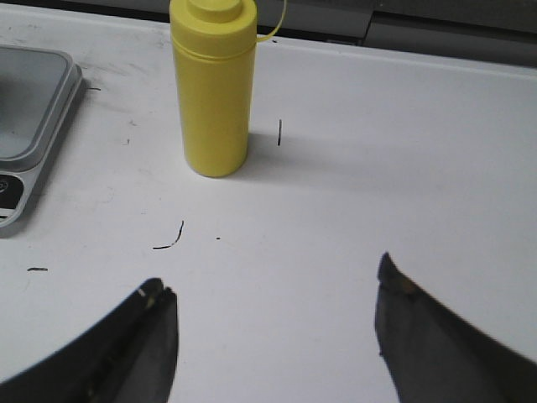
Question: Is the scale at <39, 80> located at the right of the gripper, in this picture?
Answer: no

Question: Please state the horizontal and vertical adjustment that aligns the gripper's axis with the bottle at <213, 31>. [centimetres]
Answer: It's 3.9 centimetres left and 7.4 centimetres up in the gripper's frame.

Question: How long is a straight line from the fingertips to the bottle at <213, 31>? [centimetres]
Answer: Close to 21.2 centimetres.

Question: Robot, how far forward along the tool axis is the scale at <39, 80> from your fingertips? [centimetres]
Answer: Around 31.7 centimetres to go.

